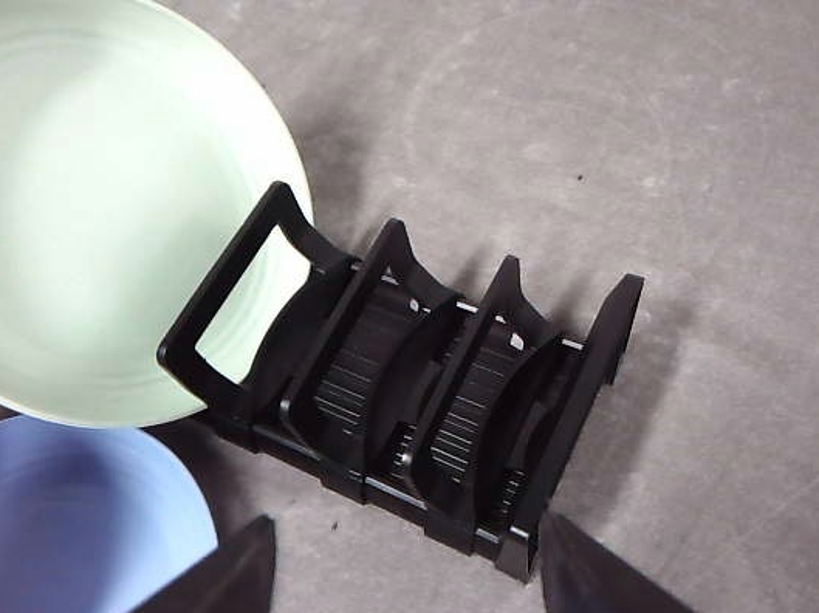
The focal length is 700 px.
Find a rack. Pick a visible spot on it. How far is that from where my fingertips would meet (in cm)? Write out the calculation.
Where the fingertips would meet: at (409, 536), depth: about 12.3 cm
Rack: at (438, 409), depth: about 27.0 cm
Forward = object depth - fingertip depth = 27.0 - 12.3 = 14.7 cm
Right of the fingertips: about 1.2 cm
Down from the fingertips: about -1.4 cm
Straight-line distance = sqrt(forward^2 + right^2 + down^2) = sqrt(14.7^2 + 1.2^2 + (-1.4)^2) = 14.8 cm
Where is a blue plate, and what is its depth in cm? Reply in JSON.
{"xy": [48, 527], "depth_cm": 34.9}
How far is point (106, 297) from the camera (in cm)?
33.2
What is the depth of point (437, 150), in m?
0.43
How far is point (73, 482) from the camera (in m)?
0.36
